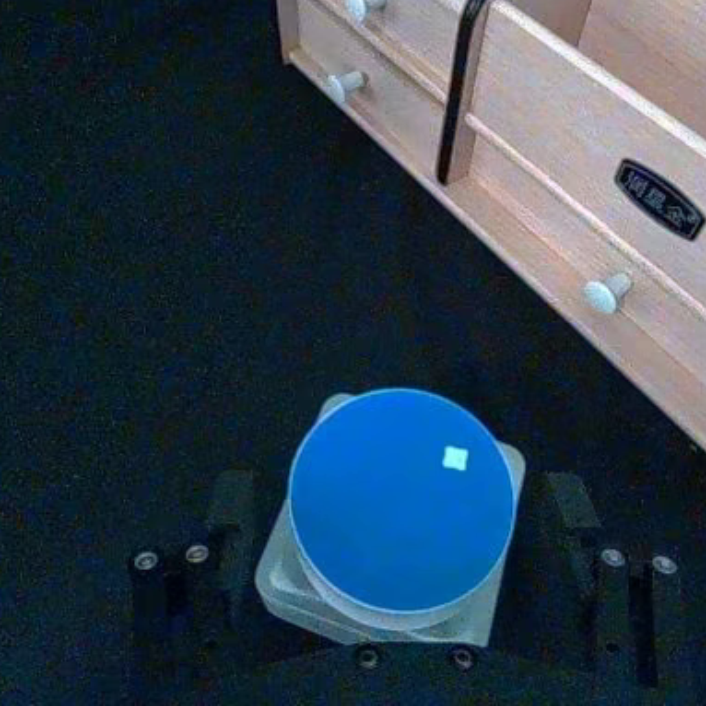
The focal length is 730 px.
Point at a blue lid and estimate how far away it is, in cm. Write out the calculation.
Position in the image: (400, 493)
Edges: (290, 500), (513, 500)
Span in pixels = 513 - 290 = 223 px
Actual span ~ 5.2 cm
Depth = focal length * actual span / span in pixels = 730 * 5.2 / 223 = 17.0 cm
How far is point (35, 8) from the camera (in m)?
0.37
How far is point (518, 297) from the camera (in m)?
0.27
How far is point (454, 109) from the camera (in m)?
0.26
